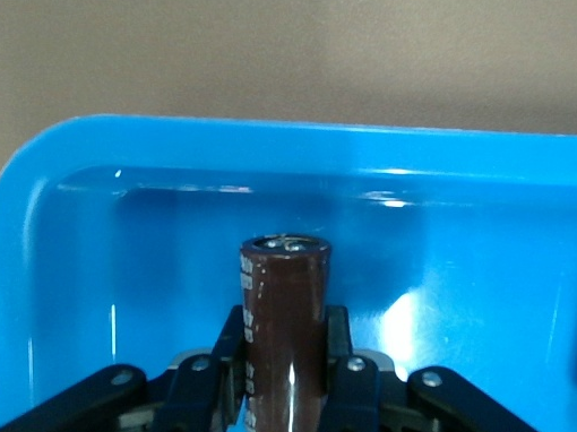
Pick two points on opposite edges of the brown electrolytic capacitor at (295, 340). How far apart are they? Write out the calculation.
Actual size ≈ 2.4 cm
Edge pixels: (247, 340), (325, 340)
Size in the image = 325 - 247 = 78 px
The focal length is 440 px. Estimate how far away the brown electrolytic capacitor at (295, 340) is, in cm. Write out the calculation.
Distance from the camera = focal length × actual size / size in the image = 440 × 2.4 / 78 = 13.5 cm
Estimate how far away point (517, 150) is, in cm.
12.2
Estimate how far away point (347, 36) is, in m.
0.150
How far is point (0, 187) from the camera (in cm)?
12.3
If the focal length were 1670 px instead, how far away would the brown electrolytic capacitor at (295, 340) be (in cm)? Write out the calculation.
Distance from the camera = focal length × actual size / size in the image = 1670 × 2.4 / 78 = 51.4 cm
